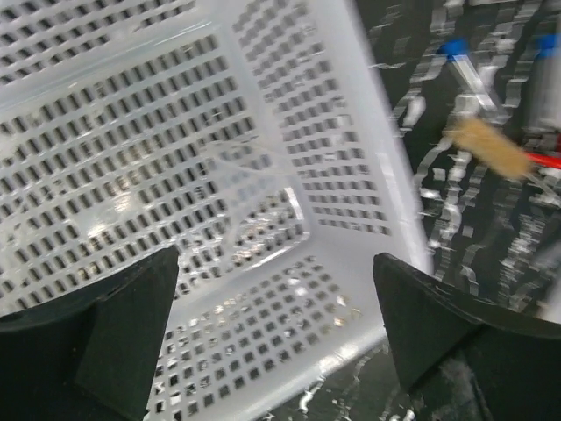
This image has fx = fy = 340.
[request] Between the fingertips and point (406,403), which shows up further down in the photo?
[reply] point (406,403)
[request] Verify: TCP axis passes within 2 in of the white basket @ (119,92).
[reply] no
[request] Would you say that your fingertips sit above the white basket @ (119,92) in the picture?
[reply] no
